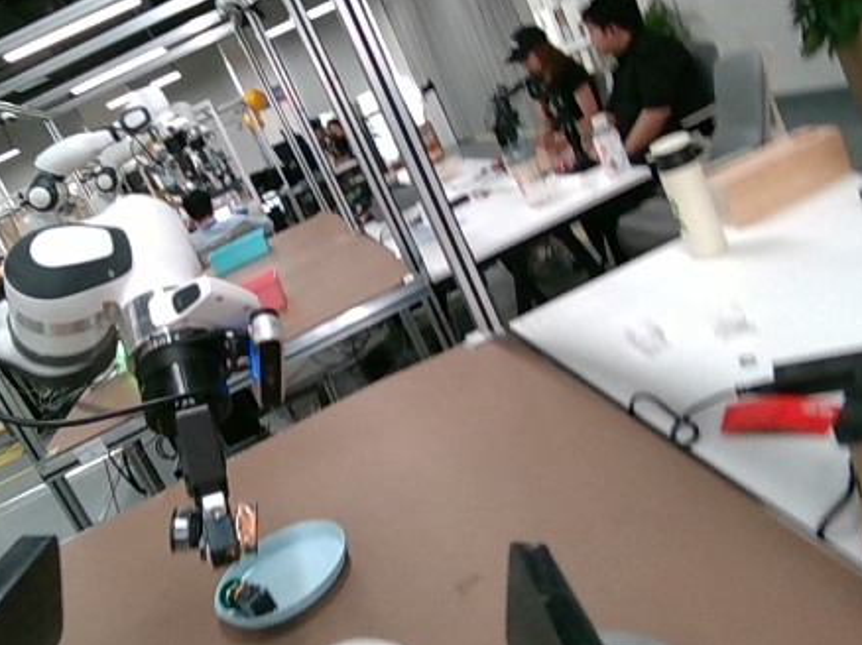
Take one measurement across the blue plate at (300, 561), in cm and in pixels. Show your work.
Physical size ~ 17.8 cm
Edge pixels: (228, 622), (340, 529)
Apparent size = sqrt((340 - 228)**2 + (622 - 529)**2) = 146 px
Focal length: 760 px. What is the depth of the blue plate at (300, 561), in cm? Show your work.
Depth = focal length * physical size / apparent size = 760 * 17.8 / 146 = 92.7 cm
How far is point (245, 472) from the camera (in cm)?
137.1
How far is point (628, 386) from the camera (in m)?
1.059
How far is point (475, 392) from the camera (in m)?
1.266
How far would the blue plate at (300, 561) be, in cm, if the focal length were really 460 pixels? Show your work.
Depth = focal length * physical size / apparent size = 460 * 17.8 / 146 = 56.1 cm
